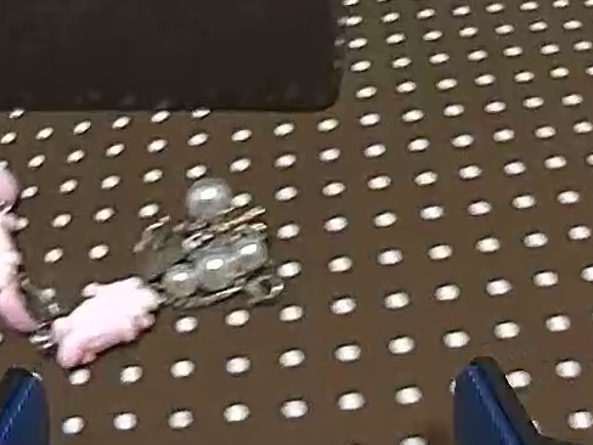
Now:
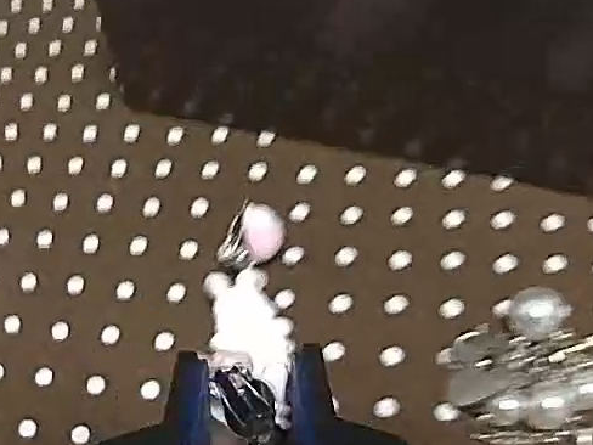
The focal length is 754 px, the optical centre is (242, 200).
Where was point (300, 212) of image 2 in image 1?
[37, 160]
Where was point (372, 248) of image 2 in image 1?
[88, 177]
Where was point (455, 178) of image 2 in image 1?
[161, 115]
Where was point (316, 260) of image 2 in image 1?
[46, 193]
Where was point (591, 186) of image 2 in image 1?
[276, 101]
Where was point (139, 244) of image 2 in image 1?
out of view
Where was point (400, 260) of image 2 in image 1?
[110, 182]
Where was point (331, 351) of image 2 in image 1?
[52, 256]
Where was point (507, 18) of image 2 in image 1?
out of view
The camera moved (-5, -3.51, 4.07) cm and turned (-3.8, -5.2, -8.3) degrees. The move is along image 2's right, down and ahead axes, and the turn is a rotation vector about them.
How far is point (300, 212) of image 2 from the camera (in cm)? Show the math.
Match in image 1: (37, 160)
Lens distortion: small
Without the rotation = (37, 160) rotated by (3.8, 5.2, 8.3) degrees = (119, 87)
Shift in x = 119 - 300 = -181 px
Pixels from centre = 119 - 242 = -123 px
Depth = (focal length * move right - pixels from centre * move ahead) / shift = (754 * (-5) - (-123) * 4.07) / (-181) = (-3770 - (-500.61)) / (-181) = -3269.39 / (-181) = 18.1 cm
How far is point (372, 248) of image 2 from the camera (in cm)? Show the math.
Match in image 1: (88, 177)
Lens distortion: small
Without the rotation = (88, 177) rotated by (3.8, 5.2, 8.3) degrees = (166, 111)
Shift in x = 166 - 372 = -206 px
Pixels from centre = 166 - 242 = -76 px
Depth = (focal length * move right - pixels from centre * move ahead) / shift = (754 * (-5) - (-76) * 4.07) / (-206) = (-3770 - (-309.32)) / (-206) = -3460.68 / (-206) = 16.8 cm
